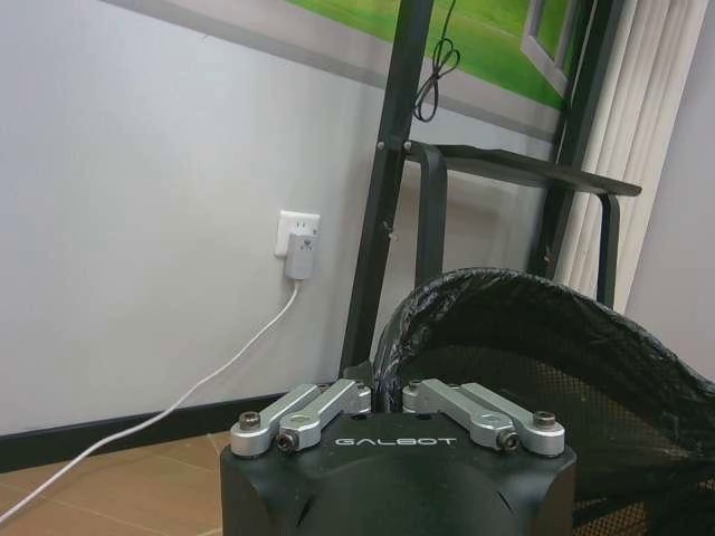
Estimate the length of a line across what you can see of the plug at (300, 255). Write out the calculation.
Actual size ≈ 8.5 cm
Edge pixels: (297, 280), (303, 234)
Apparent size = sqrt((303 - 297)^2 + (280 - 234)^2) = 46 px
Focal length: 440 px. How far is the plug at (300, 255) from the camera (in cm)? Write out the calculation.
Distance = focal length * actual size / apparent size = 440 * 8.5 / 46 = 81.3 cm
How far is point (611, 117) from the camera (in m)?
1.07
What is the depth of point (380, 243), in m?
0.79
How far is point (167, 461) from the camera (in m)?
0.74
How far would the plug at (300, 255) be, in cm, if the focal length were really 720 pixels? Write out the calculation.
Distance = focal length * actual size / apparent size = 720 * 8.5 / 46 = 133.0 cm
